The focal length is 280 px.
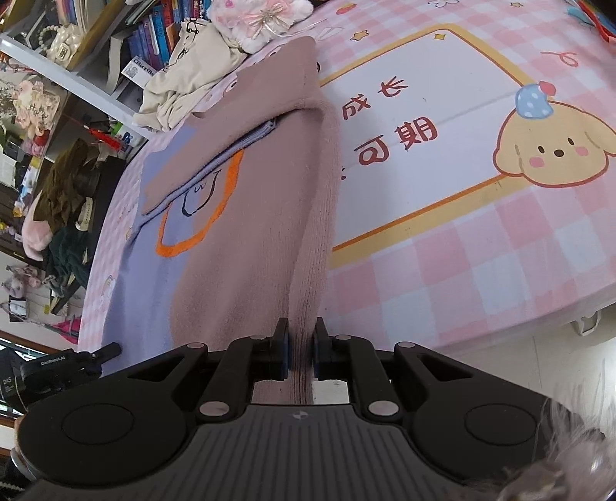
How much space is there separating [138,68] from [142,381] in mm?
713

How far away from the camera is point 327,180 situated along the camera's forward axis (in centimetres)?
18.2

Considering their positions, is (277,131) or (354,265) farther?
(277,131)

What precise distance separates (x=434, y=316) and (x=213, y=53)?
578mm

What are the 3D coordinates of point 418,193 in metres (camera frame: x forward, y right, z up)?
(0.159, 0.073, 0.038)

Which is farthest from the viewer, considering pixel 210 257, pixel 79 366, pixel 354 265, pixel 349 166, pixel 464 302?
pixel 79 366

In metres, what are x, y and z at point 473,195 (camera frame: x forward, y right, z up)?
(0.137, 0.099, 0.034)

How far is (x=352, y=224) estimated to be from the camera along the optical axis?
180 millimetres

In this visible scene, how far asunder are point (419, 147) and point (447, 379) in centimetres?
15.1

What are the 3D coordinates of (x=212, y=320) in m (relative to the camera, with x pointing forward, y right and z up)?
(0.192, -0.060, -0.044)

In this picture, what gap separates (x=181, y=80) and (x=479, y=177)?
59.5cm

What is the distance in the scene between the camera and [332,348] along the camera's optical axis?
95 mm

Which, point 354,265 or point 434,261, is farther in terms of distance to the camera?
point 354,265

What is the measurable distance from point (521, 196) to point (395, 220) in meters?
0.078

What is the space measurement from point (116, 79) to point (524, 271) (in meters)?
0.827

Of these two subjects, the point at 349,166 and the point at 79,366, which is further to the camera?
the point at 79,366

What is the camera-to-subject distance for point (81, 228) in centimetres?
66.1

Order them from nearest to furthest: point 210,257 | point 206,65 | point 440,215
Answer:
1. point 440,215
2. point 210,257
3. point 206,65

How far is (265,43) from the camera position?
420 mm

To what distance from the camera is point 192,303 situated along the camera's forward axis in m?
0.208

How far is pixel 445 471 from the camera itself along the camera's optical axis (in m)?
0.036

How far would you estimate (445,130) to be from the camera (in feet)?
0.527

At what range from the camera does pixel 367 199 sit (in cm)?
18.0
